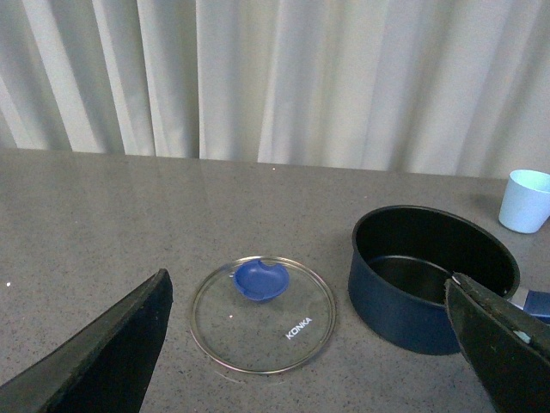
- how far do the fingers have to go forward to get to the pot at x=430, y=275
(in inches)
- Around 10.6 inches to go.
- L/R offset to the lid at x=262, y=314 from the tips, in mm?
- 22 millimeters to the left.
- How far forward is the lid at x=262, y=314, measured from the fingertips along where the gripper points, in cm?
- 20.6 centimeters ahead.
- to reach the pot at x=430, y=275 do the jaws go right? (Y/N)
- Y
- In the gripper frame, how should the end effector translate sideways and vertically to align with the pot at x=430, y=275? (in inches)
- The gripper should go 7.8 inches to the right and 9.0 inches down.
